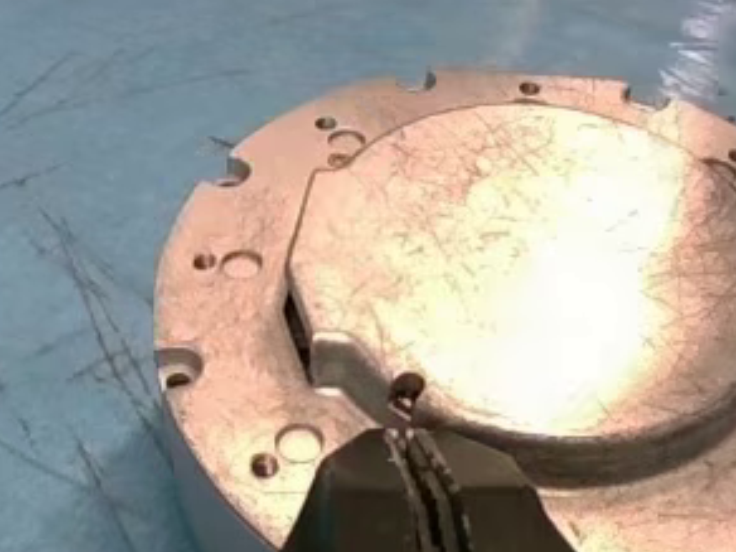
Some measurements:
Need depth of the lid at x=555, y=291 from the camera. [meters] No need to be exact.
Answer: Approx. 0.12m.
So how far away from us is point x=633, y=356 in this picture? [meters] No need to be exact.
Answer: Approx. 0.11m.
does point x=409, y=273 sit further than 0.25m away from the lens
Answer: No.
What's the depth of point x=452, y=122 in this frame? [meters] No need to be exact.
Answer: Approx. 0.14m.
